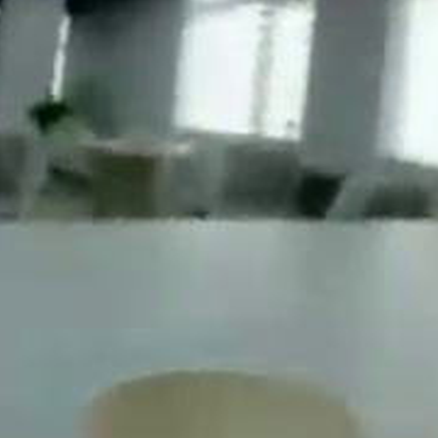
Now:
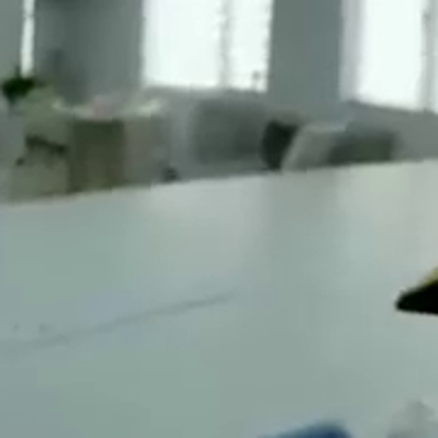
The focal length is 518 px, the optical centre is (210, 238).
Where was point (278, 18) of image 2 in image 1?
[317, 69]
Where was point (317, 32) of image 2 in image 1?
[355, 86]
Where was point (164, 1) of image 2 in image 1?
[200, 43]
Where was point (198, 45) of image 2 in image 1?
[232, 89]
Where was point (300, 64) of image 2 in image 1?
[336, 116]
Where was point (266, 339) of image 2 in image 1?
[352, 382]
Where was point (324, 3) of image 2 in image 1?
[365, 57]
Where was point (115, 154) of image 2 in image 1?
[144, 191]
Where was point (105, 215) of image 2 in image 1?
[150, 242]
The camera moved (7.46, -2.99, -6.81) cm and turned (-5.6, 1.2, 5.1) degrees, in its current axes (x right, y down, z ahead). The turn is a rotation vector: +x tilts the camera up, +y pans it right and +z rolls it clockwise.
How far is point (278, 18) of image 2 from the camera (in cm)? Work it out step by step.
In image 1: (317, 69)
Lens distortion: too large to triangulate
Depth by eye: about 326.6 cm
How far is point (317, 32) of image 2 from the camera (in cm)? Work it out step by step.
In image 1: (355, 86)
Lens distortion: too large to triangulate
Depth by eye: about 303.1 cm
